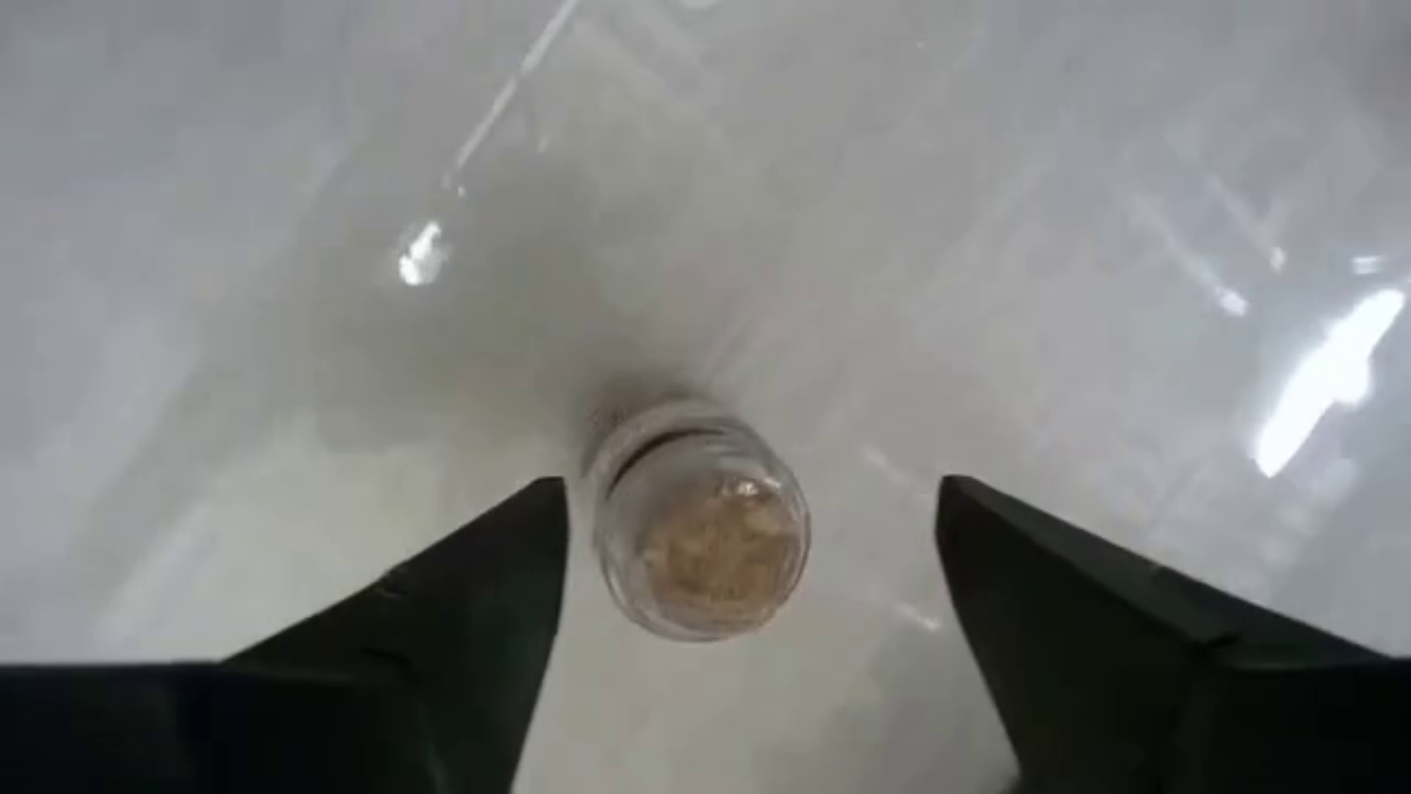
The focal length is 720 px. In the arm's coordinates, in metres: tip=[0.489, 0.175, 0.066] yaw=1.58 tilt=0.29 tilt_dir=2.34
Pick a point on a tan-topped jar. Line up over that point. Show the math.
Tan-topped jar: at (699, 519)
Spot straight below the gripper: (731, 475)
Gap right in the picture ≈ -0.006 m
Gap up in the picture ≈ -0.007 m
Picture right, in the arm's axes = (cos(yaw), sin(yaw)) = (cos(1.58), sin(1.58)) = (-0.009, 1.000)
Picture up, in the arm's axes = (-sin(yaw), cos(yaw)) = (-1.000, -0.009)
Move = gap right * picture right + gap up * picture up = -0.006 * (-0.009, 1.000) + (-0.007) * (-1.000, -0.009) = (0.007, -0.006) m
Target = tip + move = (0.489, 0.175) + (0.007, -0.006) = (0.496, 0.169) m
Length of the move = sqrt(0.007^2 + (-0.006)^2) = 0.009 m
Lined up to begin with (within 0.02 m)? 0.009 < 0.02, so yes
